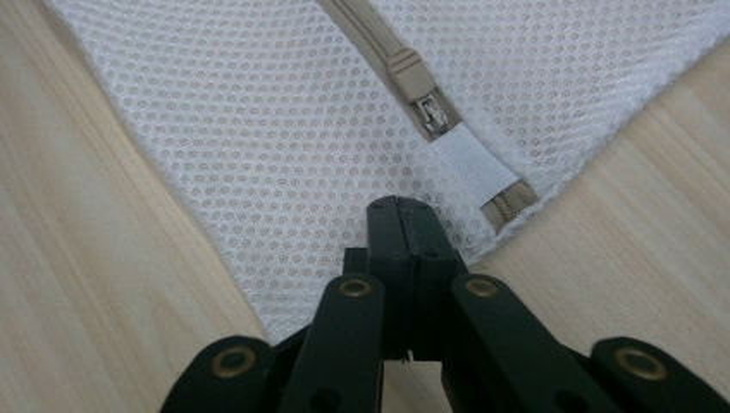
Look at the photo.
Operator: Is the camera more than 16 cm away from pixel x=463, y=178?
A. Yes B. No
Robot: B.
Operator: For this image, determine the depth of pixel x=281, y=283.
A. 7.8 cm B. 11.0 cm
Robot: B.
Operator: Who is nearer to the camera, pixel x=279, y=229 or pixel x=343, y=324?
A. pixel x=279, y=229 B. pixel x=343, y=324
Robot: B.
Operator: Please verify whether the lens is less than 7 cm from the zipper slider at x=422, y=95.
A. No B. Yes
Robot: A.
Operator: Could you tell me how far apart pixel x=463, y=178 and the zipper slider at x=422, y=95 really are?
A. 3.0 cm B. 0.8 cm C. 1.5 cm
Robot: A.
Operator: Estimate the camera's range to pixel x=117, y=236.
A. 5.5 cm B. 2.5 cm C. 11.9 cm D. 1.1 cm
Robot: C.
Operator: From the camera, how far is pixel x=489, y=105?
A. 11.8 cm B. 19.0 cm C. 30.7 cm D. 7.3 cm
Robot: A.
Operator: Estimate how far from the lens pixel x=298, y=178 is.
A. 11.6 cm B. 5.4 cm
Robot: A.
